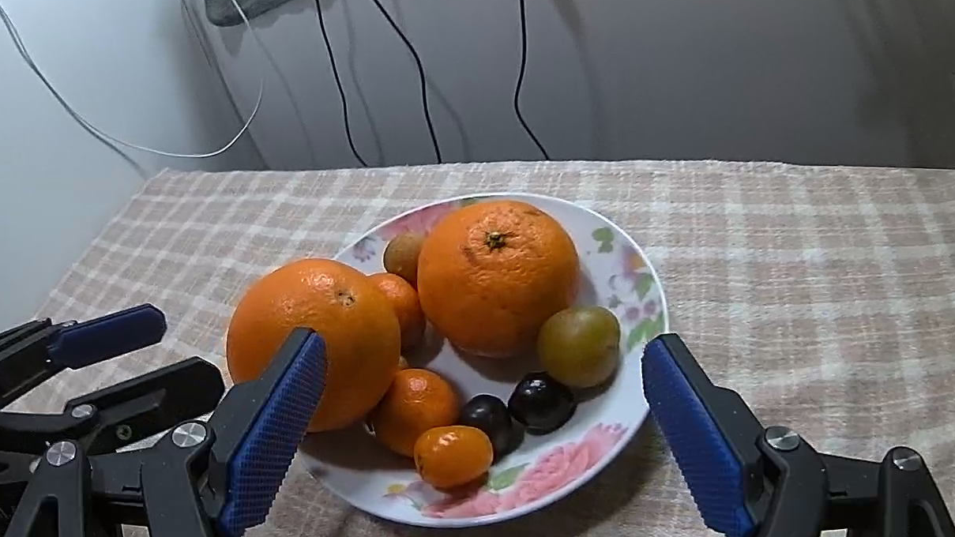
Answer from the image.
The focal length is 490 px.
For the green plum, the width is 33 millimetres.
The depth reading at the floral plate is 196 millimetres.
